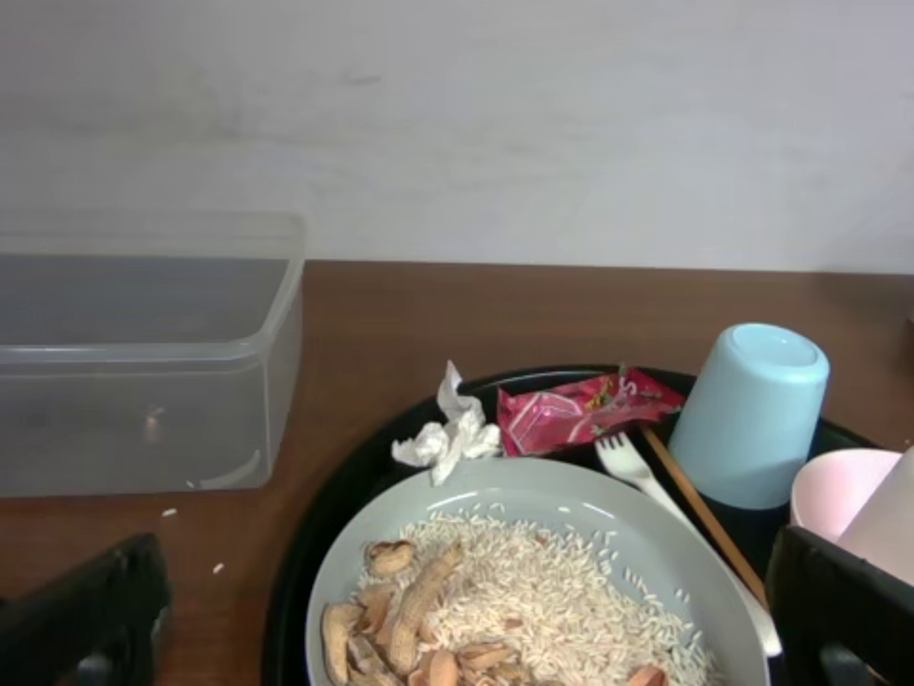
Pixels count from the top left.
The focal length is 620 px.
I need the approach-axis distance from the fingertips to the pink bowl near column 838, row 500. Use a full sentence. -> Depth-wise, along the approach, the pink bowl near column 838, row 500 lies in front of the fingers by 17.0 cm.
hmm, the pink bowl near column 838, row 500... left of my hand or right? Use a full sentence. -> To line up with the pink bowl near column 838, row 500, the gripper must shift right.
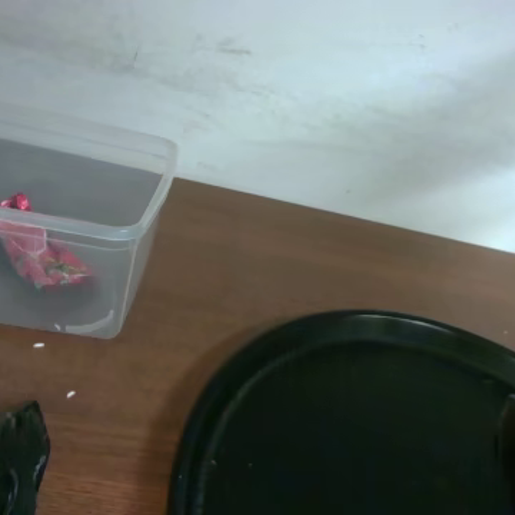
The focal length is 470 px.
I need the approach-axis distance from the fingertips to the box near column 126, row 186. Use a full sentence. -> Depth-wise, along the approach, the box near column 126, row 186 lies in front of the fingers by 35.7 cm.
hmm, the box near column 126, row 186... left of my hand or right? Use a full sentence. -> To line up with the box near column 126, row 186, the gripper must shift left.
